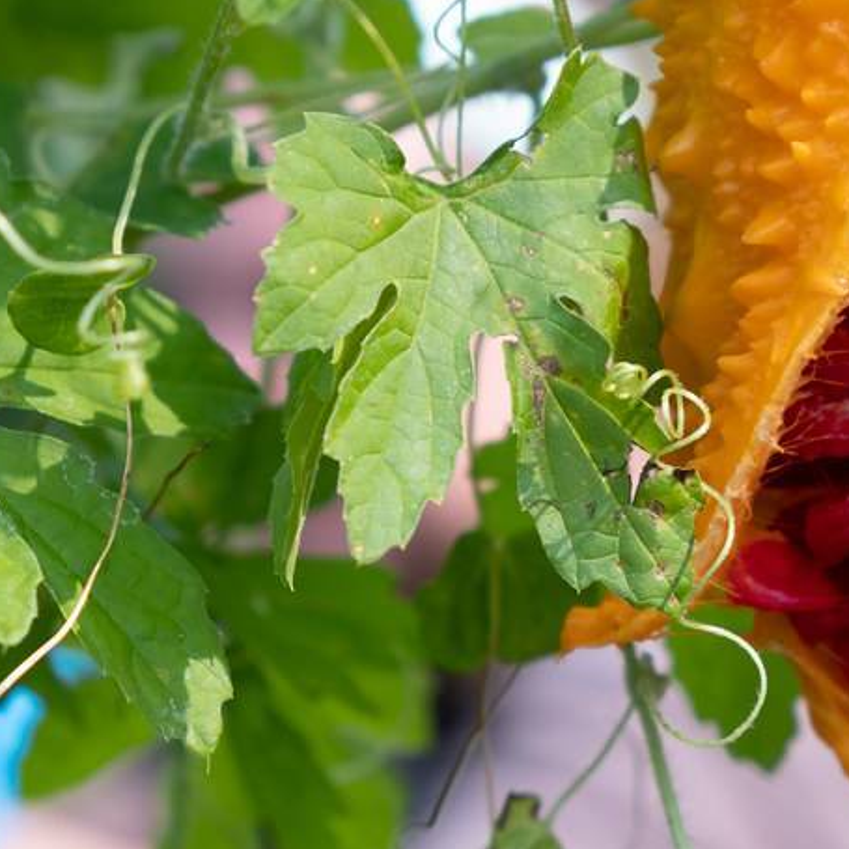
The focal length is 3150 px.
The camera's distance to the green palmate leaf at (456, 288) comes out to 0.267 metres.
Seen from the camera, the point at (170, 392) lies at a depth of 0.277 metres.
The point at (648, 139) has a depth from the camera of 0.281 metres.
